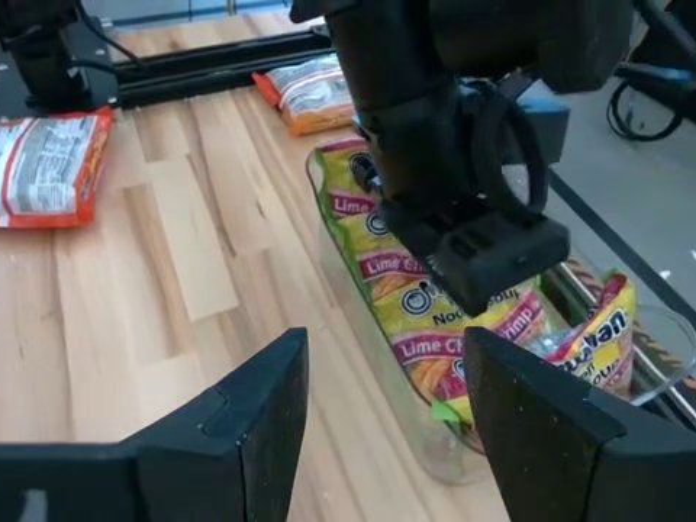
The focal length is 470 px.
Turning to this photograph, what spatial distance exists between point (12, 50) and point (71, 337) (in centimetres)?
30.7

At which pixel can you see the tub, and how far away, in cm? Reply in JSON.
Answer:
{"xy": [416, 437], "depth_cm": 33.3}

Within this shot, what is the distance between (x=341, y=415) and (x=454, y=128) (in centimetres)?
21.5

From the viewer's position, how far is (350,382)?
1.171 ft

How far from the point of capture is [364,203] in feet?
1.15

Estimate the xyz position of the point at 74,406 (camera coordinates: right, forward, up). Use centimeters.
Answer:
(-19.5, 33.2, -10.4)

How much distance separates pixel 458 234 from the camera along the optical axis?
23.7cm

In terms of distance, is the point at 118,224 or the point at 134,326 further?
the point at 118,224

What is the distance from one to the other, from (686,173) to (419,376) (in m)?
1.99

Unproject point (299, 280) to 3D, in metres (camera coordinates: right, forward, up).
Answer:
(-0.042, 0.411, -0.017)

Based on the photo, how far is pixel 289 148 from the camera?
0.52 metres

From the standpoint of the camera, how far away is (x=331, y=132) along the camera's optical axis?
1.764 feet

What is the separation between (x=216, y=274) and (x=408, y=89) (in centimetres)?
25.1

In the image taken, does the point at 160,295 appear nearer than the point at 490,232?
No

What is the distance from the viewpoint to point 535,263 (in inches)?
8.72

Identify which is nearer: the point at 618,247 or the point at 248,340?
the point at 248,340

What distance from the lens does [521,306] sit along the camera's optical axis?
12.95 inches

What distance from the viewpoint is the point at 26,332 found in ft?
1.20
